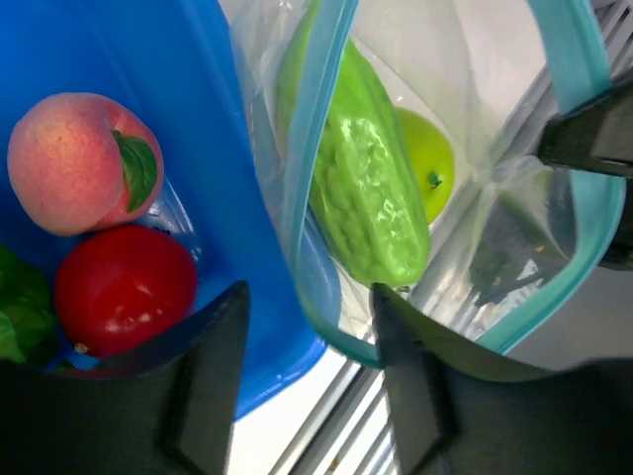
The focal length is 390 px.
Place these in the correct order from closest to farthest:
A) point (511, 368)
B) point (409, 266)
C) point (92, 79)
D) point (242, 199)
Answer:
point (511, 368), point (409, 266), point (242, 199), point (92, 79)

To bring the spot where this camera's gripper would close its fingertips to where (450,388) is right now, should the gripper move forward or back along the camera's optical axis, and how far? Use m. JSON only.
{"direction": "back", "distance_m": 0.087}

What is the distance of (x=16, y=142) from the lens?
7.18 inches

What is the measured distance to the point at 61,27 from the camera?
0.774 ft

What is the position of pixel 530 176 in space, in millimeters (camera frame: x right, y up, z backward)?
(231, 70, -416)

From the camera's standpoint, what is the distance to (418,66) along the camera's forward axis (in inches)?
14.00

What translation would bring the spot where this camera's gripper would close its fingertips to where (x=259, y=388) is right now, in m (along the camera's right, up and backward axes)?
(-0.025, -0.050, -0.031)

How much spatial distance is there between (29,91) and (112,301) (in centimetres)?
14.5

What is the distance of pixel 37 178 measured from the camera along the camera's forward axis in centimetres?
18.0

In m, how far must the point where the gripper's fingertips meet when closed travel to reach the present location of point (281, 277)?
0.066

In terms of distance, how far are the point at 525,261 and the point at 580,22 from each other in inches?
14.44

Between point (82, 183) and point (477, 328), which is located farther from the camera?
point (477, 328)

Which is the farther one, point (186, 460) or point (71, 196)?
point (71, 196)

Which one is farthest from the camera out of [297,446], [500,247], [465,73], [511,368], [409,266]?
[500,247]

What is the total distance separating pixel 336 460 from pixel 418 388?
0.322m

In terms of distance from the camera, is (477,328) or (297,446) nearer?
(297,446)

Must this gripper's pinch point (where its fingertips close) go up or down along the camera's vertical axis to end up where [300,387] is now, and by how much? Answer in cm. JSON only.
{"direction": "down", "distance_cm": 10.6}

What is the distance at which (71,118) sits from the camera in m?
0.184

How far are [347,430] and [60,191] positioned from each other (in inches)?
11.98

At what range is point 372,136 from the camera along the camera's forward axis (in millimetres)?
155

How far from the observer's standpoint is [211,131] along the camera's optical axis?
19.3 cm

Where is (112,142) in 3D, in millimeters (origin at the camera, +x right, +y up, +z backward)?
(-104, 50, -193)

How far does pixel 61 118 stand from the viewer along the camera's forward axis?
18.2 centimetres

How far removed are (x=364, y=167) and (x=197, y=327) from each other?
93 millimetres

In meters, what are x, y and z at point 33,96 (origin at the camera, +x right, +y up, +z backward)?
(-0.173, 0.088, -0.232)

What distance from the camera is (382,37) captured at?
33.7 centimetres

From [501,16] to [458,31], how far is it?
68mm
